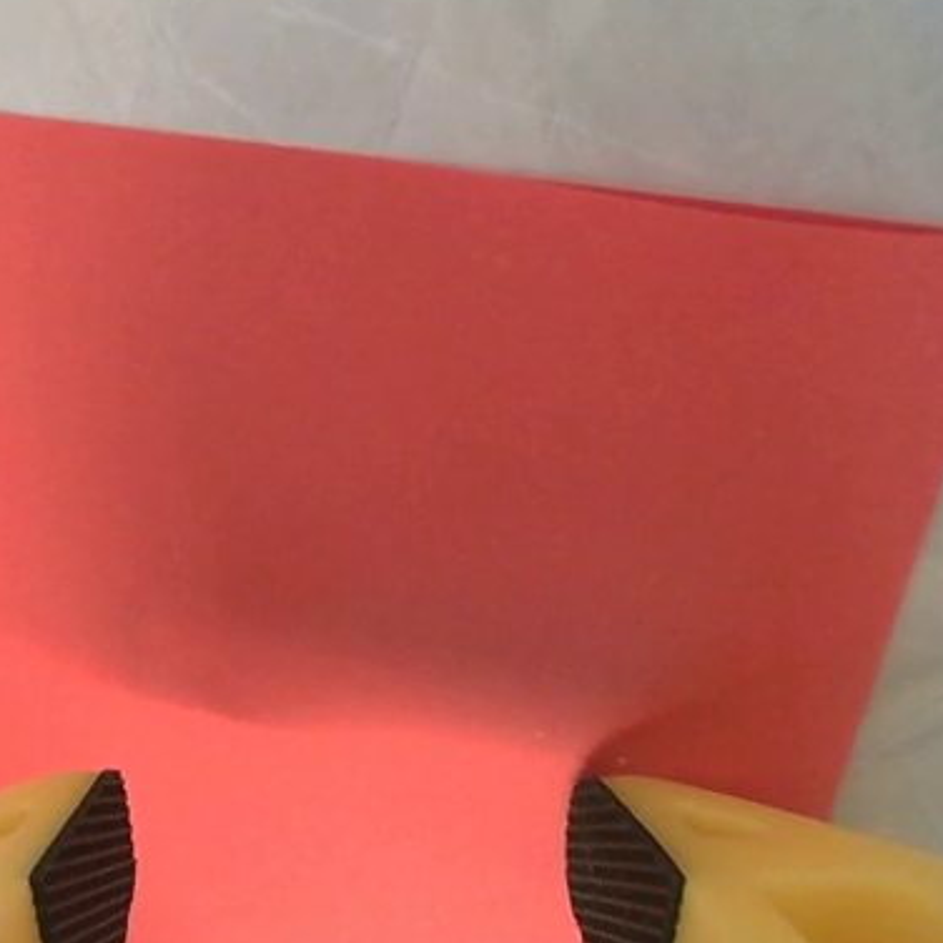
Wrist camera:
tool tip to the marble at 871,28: 7.6 cm
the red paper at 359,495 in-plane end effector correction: 0.0 cm to the right and 3.1 cm up
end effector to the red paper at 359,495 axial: 0.7 cm
